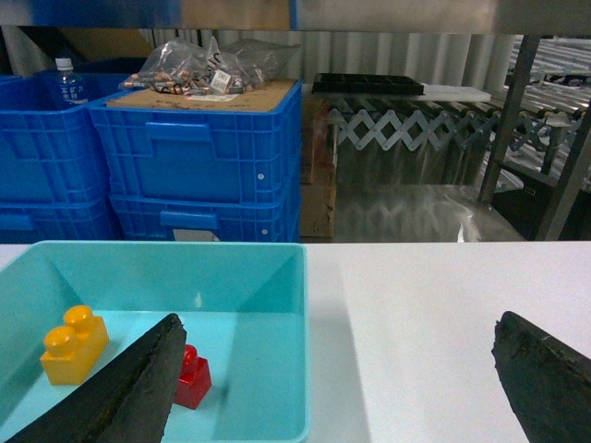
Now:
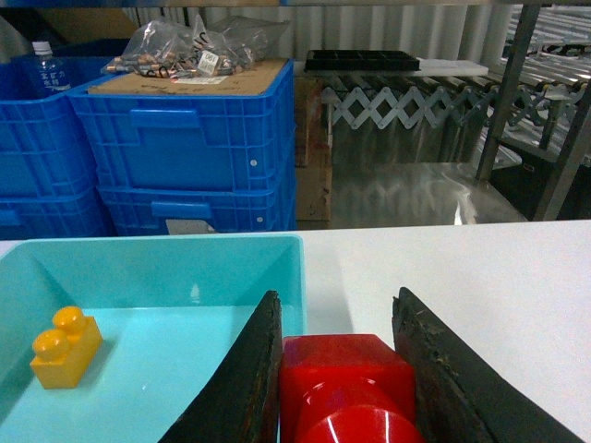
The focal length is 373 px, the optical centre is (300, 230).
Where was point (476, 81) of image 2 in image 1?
[478, 107]
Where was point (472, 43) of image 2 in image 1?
[475, 71]
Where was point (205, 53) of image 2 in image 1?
[218, 72]
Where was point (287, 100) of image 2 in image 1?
[295, 118]
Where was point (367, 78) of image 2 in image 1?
[373, 101]
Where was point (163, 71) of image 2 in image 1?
[178, 88]
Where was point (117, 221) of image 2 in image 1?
[126, 230]
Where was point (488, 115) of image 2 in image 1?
[491, 140]
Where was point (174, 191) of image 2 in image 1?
[183, 202]
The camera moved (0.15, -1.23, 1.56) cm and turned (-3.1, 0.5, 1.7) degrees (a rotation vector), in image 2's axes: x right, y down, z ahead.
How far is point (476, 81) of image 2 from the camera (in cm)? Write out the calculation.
Same point in image 1: (478, 107)
Lens distortion: small
Without the rotation = (478, 107) rotated by (3.1, -0.5, -1.7) degrees = (473, 79)
Shift in x = 473 - 476 = -3 px, too small to triangulate
Estimated depth ≈ 152.1 cm
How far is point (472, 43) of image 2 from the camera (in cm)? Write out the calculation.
Same point in image 1: (475, 71)
Lens distortion: small
Without the rotation = (475, 71) rotated by (3.1, -0.5, -1.7) degrees = (470, 42)
Shift in x = 470 - 472 = -2 px, too small to triangulate
Estimated depth ≈ 192.9 cm
